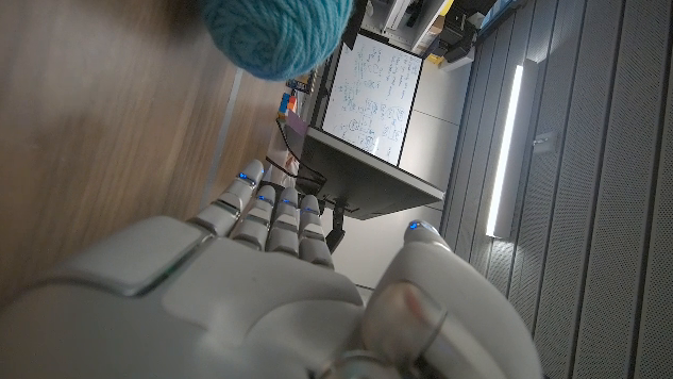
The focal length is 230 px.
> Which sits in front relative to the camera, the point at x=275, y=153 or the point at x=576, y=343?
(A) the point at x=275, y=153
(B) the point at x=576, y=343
A
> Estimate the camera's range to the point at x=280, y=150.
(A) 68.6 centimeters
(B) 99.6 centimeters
A
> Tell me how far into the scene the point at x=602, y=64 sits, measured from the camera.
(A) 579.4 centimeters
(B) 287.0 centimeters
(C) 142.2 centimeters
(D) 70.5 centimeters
C
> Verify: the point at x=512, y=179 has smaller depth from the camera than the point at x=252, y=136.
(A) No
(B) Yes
A
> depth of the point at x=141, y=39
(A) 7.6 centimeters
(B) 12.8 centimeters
B
